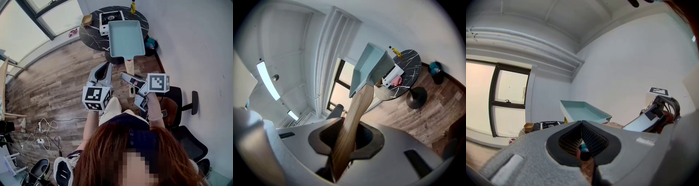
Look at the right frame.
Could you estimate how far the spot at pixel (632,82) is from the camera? 63.8 cm.
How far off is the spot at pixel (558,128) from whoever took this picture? 7.8 cm.
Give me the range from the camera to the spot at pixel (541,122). 90.9 cm.
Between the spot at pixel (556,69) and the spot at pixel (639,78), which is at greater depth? The spot at pixel (556,69).
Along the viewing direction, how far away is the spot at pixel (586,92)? 123.6 cm.
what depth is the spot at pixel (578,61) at 135.3 cm.
